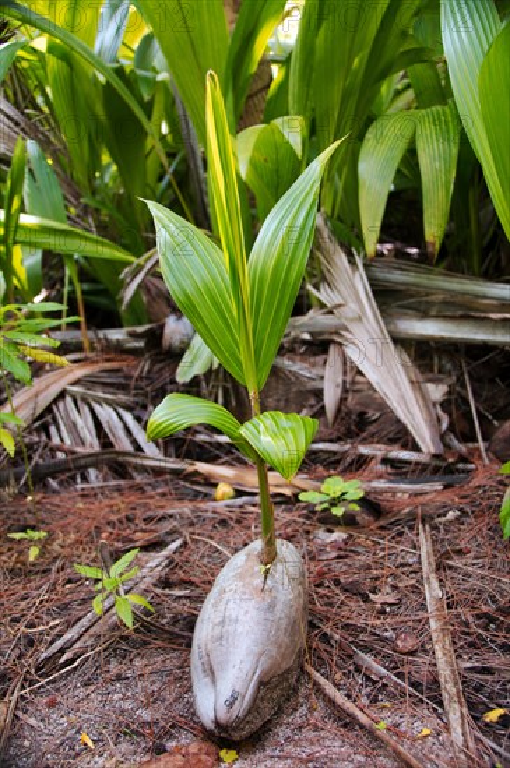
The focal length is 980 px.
(1) How much is the width of the white coconut husk located at (249, 641)?
A. 13 cm
B. 118 cm
C. 56 cm
D. 27 cm
Solution: A
(2) In this picture, how far from the camera is the white coconut husk located at (249, 641)?
A. 65 cm
B. 194 cm
C. 112 cm
D. 37 cm
Solution: C
(3) Any idea how far the white coconut husk located at (249, 641) is from the young palm leaf located at (228, 221)?
A. 48 cm
B. 32 cm
C. 71 cm
D. 106 cm
Solution: A
